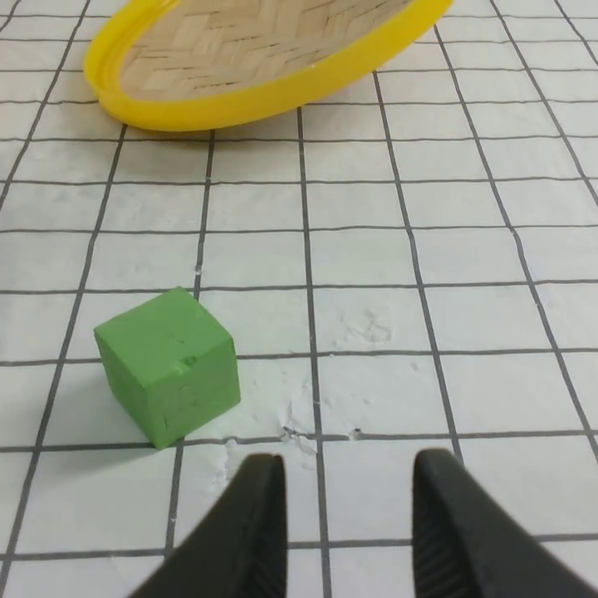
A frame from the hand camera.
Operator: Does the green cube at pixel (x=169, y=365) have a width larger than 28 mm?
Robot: yep
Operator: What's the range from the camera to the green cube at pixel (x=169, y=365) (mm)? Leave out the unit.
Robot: 242
